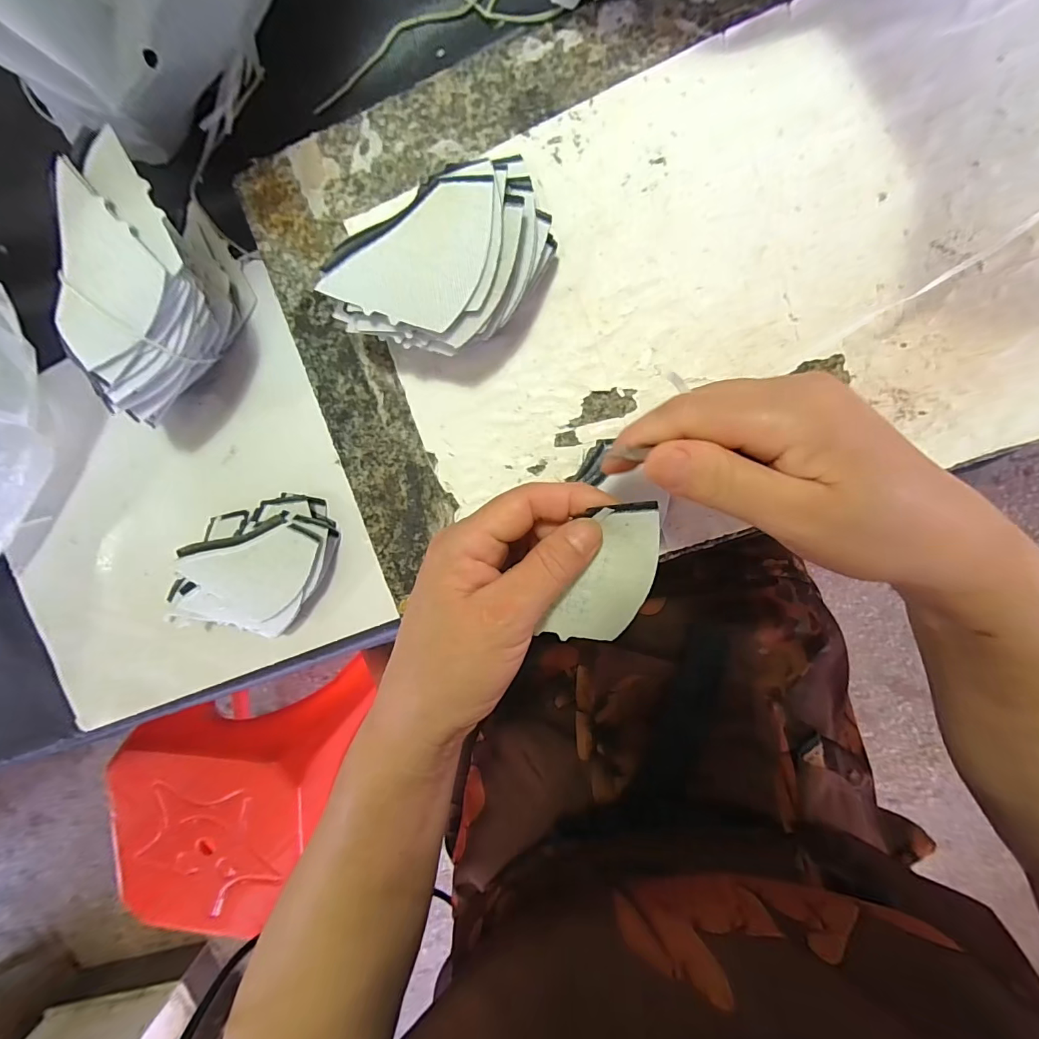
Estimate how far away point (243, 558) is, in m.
0.301
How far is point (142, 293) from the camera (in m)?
0.243
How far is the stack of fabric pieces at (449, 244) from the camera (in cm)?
24.3
